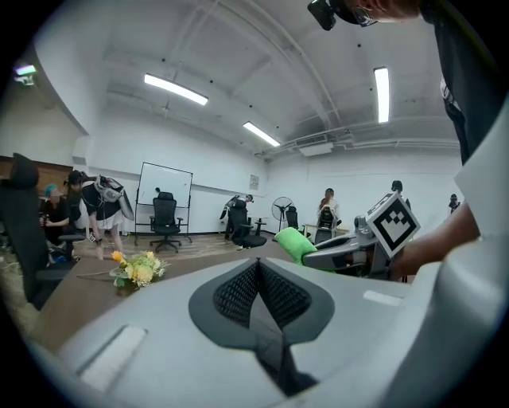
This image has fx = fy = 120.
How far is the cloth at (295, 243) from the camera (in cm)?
22.6
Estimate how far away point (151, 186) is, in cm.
206.3
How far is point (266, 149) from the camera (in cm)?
388.5
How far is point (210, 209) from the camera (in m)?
3.225
